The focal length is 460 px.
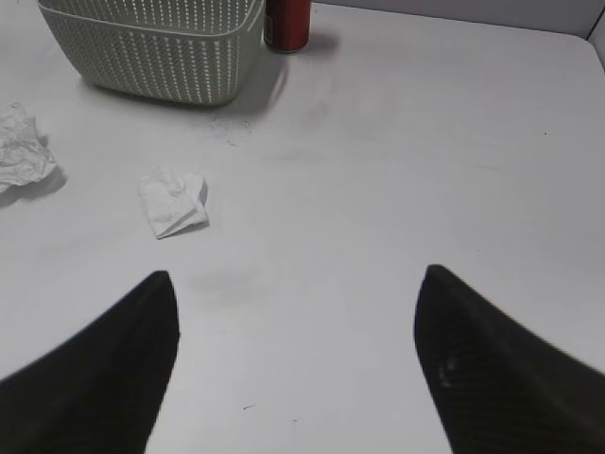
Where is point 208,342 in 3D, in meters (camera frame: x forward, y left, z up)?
(0.324, 0.067, -0.093)

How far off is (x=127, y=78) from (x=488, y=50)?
1.280 ft

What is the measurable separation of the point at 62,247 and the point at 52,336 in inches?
2.98

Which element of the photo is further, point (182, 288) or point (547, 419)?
point (182, 288)

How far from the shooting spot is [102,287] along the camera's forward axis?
349 mm

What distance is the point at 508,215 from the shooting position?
1.280 ft

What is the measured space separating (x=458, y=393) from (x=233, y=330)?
251mm

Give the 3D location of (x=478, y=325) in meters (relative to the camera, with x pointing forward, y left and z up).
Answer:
(0.089, -0.033, -0.022)

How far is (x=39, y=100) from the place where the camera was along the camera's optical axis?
0.478m

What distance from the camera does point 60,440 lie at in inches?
2.48

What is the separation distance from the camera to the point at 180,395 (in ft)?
0.993

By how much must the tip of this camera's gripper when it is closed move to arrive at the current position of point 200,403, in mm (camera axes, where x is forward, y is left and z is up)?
(179, 65, -99)

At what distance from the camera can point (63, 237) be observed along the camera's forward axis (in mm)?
376

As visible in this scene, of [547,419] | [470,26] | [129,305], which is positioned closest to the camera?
[547,419]

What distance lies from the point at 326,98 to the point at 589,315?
0.984 feet

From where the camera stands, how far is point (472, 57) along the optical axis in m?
0.521

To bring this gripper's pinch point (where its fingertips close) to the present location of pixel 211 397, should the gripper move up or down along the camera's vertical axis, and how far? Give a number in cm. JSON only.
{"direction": "down", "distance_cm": 9.6}

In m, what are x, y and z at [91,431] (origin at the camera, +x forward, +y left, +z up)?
(0.073, 0.033, -0.035)

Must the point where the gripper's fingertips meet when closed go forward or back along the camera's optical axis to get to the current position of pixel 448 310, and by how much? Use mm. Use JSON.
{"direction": "back", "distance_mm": 21}

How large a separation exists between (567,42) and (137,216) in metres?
0.507

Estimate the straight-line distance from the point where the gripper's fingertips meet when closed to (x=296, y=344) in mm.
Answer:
213

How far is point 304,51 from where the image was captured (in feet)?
1.735

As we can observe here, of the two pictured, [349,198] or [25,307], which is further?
[349,198]

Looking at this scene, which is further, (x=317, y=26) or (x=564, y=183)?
(x=317, y=26)

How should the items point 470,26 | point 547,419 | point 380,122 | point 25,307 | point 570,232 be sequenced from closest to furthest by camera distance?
1. point 547,419
2. point 25,307
3. point 570,232
4. point 380,122
5. point 470,26

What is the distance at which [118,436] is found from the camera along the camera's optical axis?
8.4cm

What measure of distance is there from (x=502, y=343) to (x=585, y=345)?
29.5 cm
